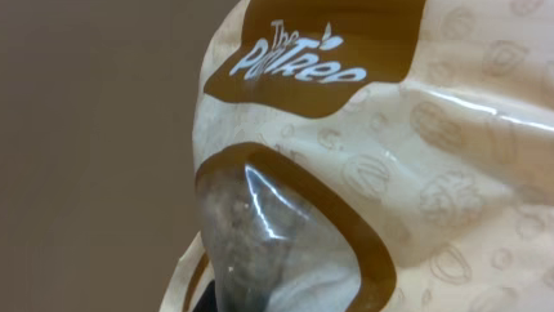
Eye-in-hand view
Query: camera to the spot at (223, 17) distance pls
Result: 9.5 inches
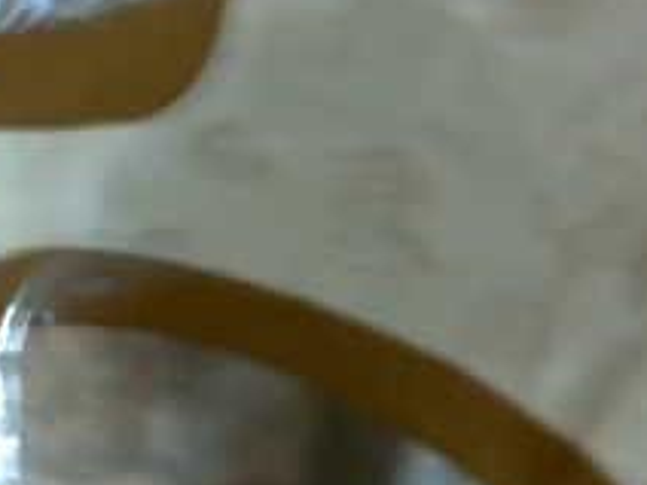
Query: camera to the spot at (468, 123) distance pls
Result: 3.7 inches
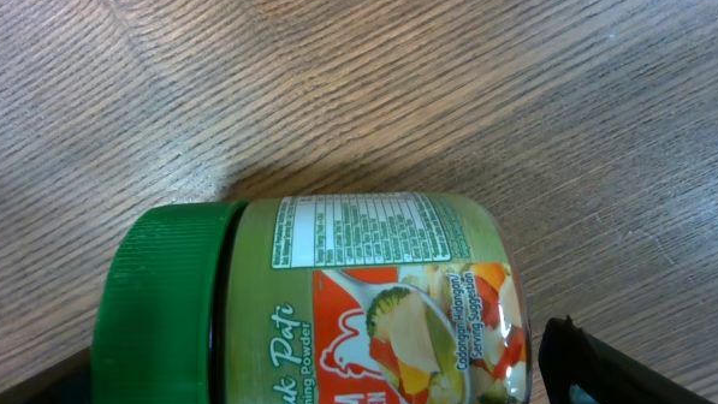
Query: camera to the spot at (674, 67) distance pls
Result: 5.1 inches
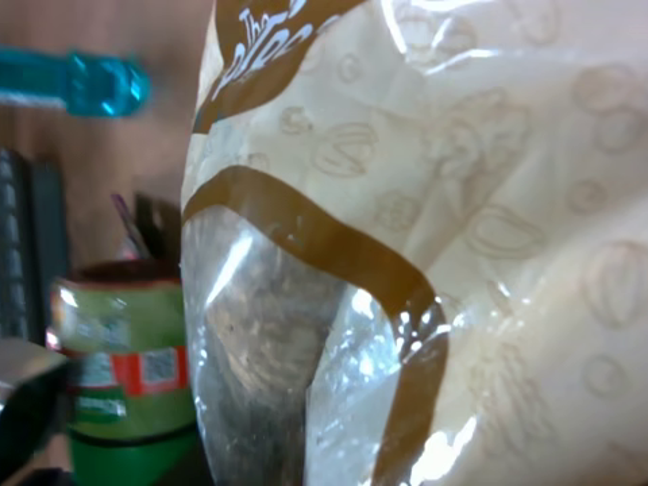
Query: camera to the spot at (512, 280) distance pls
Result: 2.6 inches
